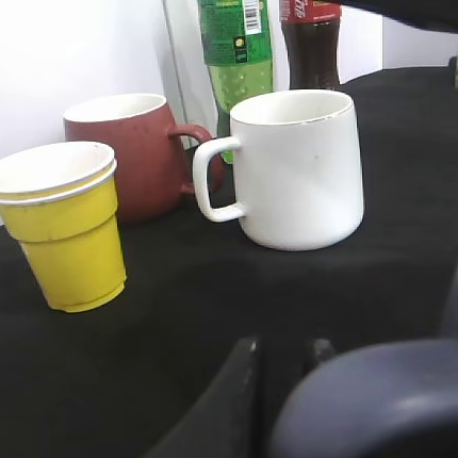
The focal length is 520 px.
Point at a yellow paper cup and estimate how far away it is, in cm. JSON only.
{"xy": [59, 224], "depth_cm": 27.6}
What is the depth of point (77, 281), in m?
0.297
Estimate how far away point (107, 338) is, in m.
0.280
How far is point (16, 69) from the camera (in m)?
0.425
